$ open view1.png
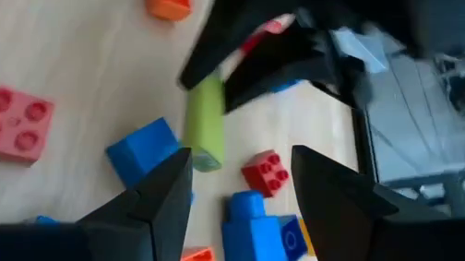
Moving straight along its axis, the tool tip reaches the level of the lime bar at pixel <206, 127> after 3.7 cm.
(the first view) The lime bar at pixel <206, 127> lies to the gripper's left.
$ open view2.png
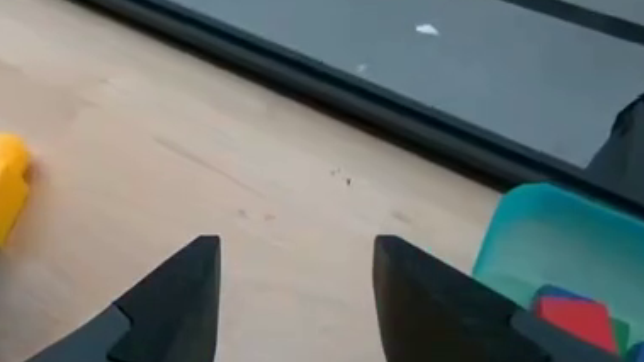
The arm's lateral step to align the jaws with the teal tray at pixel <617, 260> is 14.6 cm to the right.
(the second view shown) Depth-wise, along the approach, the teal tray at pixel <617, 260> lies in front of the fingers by 10.5 cm.
